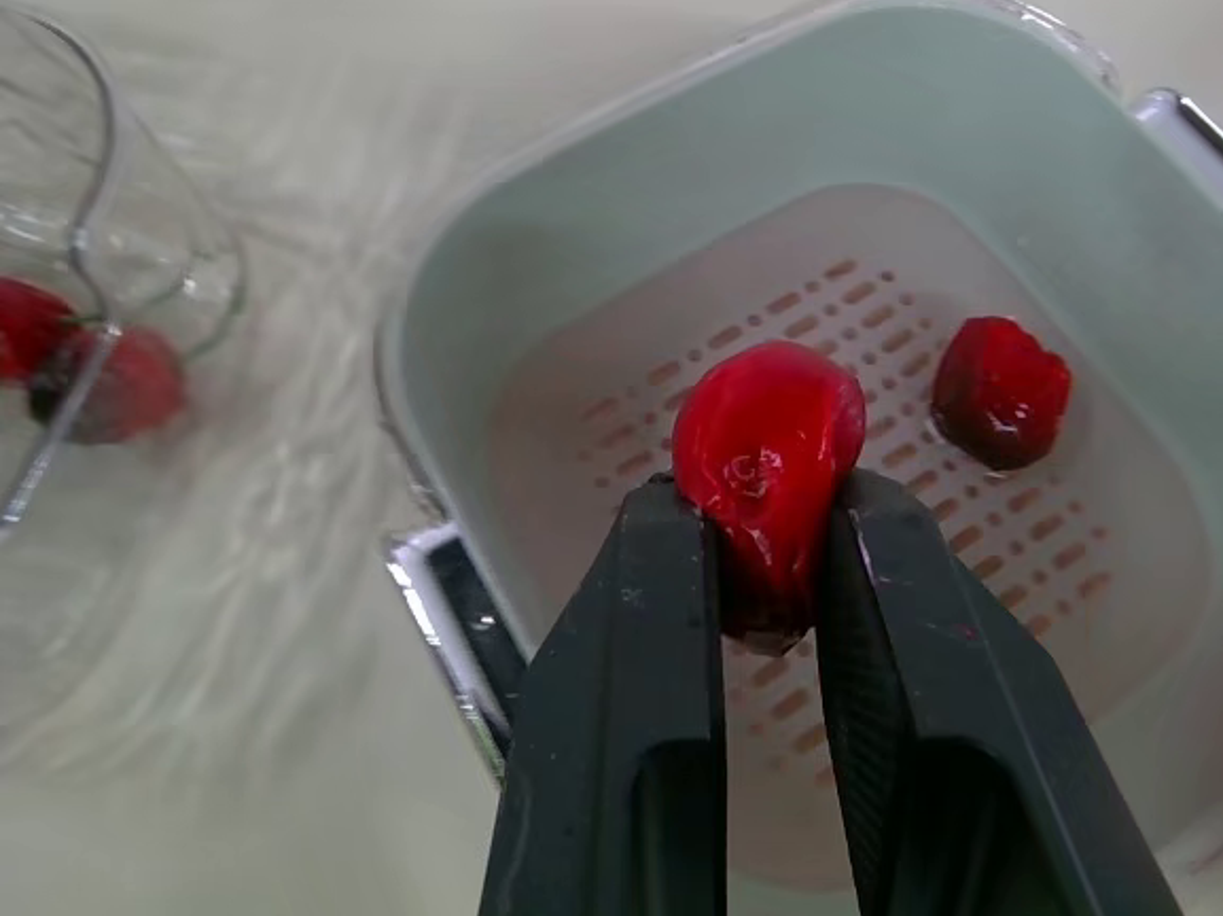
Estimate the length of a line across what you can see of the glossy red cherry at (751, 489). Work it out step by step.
Actual span ≈ 1.6 cm
Edge pixels: (672, 467), (829, 511)
Apparent span = sqrt((829 - 672)^2 + (511 - 467)^2) = 163 px
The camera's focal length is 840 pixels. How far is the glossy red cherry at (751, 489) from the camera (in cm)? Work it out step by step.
Distance from the camera = focal length * actual span / apparent span = 840 * 1.6 / 163 = 8.2 cm
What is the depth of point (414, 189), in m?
0.235
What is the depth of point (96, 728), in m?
0.186
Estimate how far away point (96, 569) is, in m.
0.200
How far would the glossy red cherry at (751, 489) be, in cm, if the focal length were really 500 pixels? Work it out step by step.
Distance from the camera = focal length * actual span / apparent span = 500 * 1.6 / 163 = 4.9 cm
